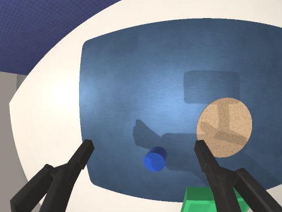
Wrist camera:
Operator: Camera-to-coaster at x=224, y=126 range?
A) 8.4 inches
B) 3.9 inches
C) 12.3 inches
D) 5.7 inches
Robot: D
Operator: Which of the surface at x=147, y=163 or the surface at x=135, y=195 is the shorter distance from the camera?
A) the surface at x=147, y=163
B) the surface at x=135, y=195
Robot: A
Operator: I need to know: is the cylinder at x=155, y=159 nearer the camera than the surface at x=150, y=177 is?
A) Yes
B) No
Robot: A
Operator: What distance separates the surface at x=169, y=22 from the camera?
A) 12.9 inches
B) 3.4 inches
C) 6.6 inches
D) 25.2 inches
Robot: C
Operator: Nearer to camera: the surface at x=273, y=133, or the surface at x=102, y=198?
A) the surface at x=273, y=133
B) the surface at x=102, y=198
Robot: A
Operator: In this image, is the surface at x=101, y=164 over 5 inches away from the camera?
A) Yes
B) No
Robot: A
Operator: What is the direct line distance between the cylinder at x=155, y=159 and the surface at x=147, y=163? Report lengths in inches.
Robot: 0.6 inches
